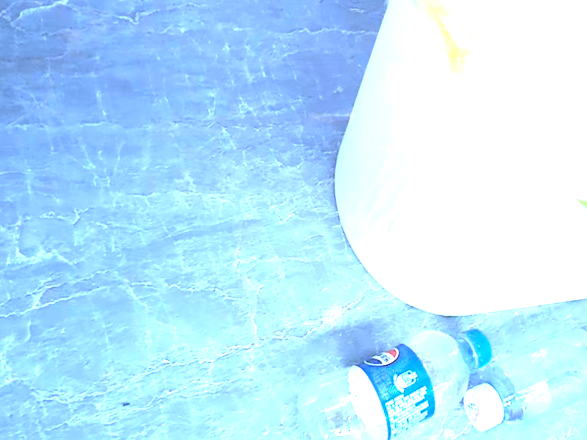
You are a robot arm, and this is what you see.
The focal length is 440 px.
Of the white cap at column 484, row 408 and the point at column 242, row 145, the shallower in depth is the white cap at column 484, row 408.
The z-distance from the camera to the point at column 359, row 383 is 12 inches.
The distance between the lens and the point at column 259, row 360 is 14 inches.
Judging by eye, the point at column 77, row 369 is 13 inches from the camera.
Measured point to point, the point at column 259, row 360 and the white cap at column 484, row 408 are 7 inches apart.
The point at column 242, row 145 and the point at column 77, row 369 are 7 inches apart.
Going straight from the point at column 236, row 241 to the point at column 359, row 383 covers 6 inches.
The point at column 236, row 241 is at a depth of 15 inches.
